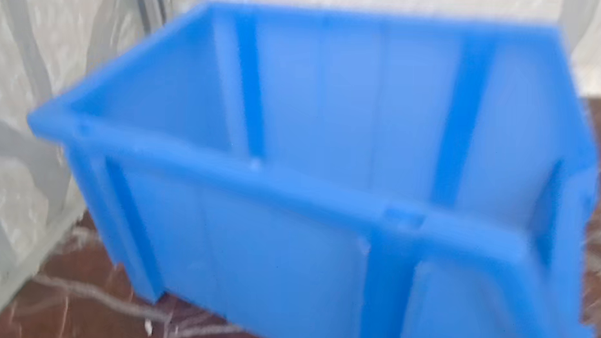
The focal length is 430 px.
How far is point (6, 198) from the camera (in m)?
0.354
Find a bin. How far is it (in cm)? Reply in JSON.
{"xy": [266, 252], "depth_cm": 18.3}
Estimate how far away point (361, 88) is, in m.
0.262
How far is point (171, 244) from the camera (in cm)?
22.3
